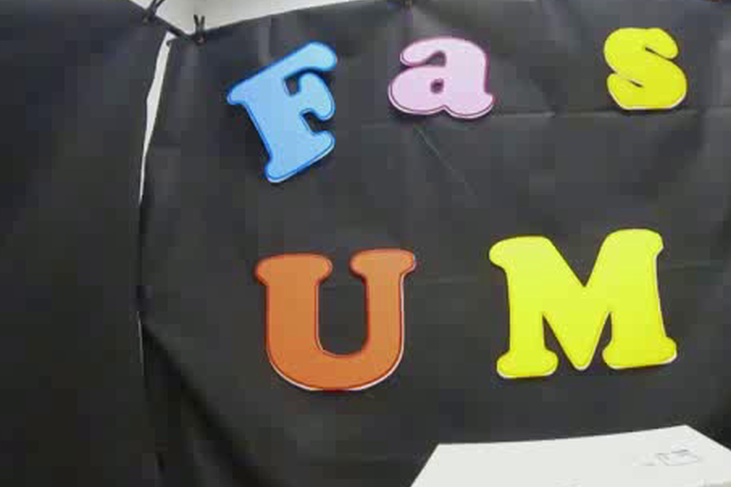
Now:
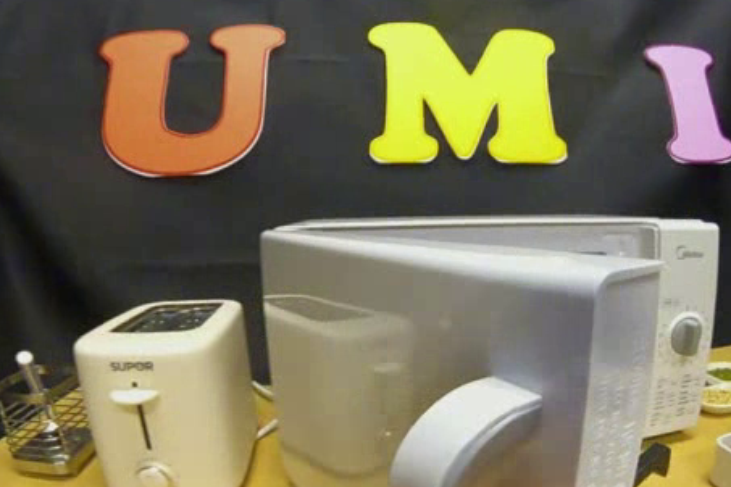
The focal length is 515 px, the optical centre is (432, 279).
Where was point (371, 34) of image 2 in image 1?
[493, 253]
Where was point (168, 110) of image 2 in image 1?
[322, 332]
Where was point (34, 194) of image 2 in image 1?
[209, 394]
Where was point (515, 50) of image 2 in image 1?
[625, 254]
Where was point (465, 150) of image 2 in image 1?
[582, 361]
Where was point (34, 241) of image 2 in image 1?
[212, 430]
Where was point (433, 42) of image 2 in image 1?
[549, 256]
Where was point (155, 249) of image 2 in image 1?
[318, 445]
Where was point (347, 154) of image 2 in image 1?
[478, 370]
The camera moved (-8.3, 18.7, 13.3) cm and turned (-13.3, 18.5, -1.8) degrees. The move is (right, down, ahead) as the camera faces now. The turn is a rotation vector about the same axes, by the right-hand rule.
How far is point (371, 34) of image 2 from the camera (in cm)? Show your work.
Same point in image 1: (493, 253)
Lens distortion: too large to triangulate
Depth by eye ≈ 78.2 cm
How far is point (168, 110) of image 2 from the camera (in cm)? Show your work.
Same point in image 1: (322, 332)
Lens distortion: too large to triangulate
Depth by eye ≈ 69.3 cm
